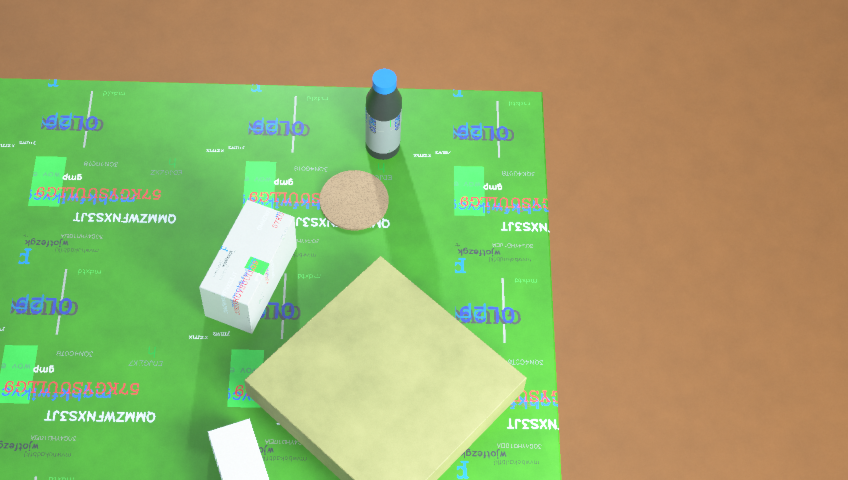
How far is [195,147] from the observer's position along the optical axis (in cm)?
187.7

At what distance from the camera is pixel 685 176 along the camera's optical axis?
289.5 cm

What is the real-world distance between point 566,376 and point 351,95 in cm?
93.3

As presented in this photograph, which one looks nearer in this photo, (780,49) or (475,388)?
(475,388)

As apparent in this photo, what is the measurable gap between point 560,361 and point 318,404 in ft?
3.568

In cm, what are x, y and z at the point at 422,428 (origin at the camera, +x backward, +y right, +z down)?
(-164.7, -0.2, 21.8)

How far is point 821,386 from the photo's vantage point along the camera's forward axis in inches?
105.15

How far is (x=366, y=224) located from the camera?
1.824m

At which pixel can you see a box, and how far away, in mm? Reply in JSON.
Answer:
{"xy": [248, 266], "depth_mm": 1704}

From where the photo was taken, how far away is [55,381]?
1.702 metres

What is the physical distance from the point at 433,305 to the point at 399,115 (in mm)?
256

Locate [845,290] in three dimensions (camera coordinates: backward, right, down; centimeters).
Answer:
(-277.6, 82.3, 9.9)

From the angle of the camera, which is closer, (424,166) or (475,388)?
(475,388)

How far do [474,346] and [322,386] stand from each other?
0.188 meters

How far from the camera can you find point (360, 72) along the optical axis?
2.992 metres

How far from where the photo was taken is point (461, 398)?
65.65 inches

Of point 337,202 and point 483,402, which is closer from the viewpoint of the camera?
point 483,402

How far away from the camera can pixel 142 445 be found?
1.666 m
